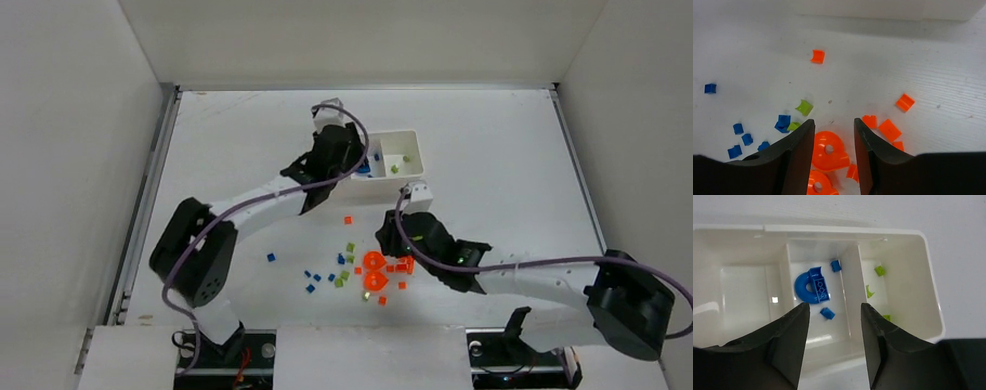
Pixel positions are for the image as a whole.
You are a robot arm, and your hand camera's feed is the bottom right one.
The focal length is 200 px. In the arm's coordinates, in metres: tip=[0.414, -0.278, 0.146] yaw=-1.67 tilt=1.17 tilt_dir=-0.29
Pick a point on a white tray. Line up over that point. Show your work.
White tray: at (925, 262)
Where the gripper would land: (802, 319)
Offset right in the image ≈ 0.139 m
Offset up in the image ≈ 0.070 m
Image right, in the arm's axes = (cos(yaw), sin(yaw)) = (cos(-1.67), sin(-1.67)) = (-0.099, -0.995)
Image up, in the arm's axes = (-sin(yaw), cos(yaw)) = (0.995, -0.099)
Move = offset right * image right + offset up * image up = 0.139 * (-0.099, -0.995) + 0.070 * (0.995, -0.099) = (0.056, -0.145) m
New position = tip + move = (0.414, -0.278) + (0.056, -0.145) = (0.470, -0.423) m
Length of the move = sqrt(0.056^2 + (-0.145)^2) = 0.155 m
Lined up before moving (within 0.02 m)? 0.155 >= 0.02, so no
